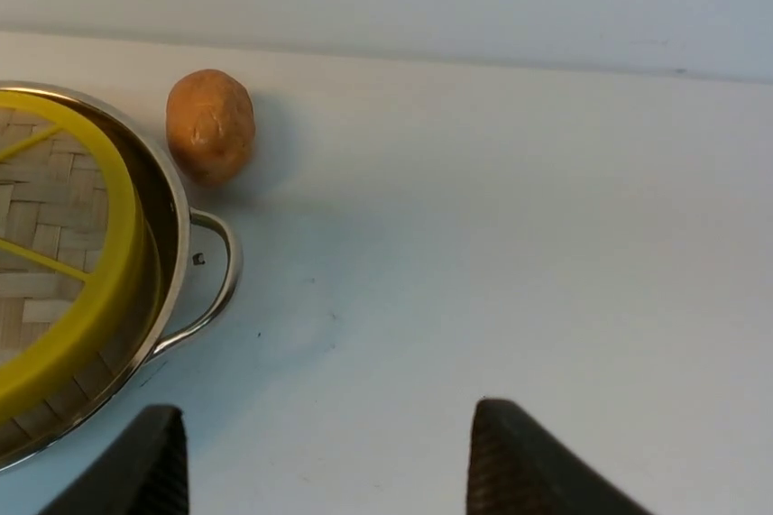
What gripper opening do I need for the potato? Report lengths in metres. A rough figure will do. -> About 0.06 meters
Find the depth of the potato. Report lengths in metres. A rough figure will do. -> About 0.55 meters
What's the depth of the lid in this frame? Report lengths in metres. A rough figure will do. -> About 0.43 meters
